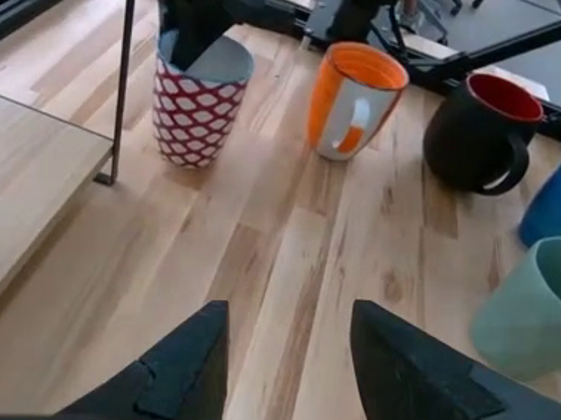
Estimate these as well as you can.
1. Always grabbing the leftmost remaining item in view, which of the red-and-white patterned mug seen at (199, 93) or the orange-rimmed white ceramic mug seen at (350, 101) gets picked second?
the orange-rimmed white ceramic mug
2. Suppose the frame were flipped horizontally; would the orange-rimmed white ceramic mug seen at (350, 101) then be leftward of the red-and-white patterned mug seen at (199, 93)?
yes
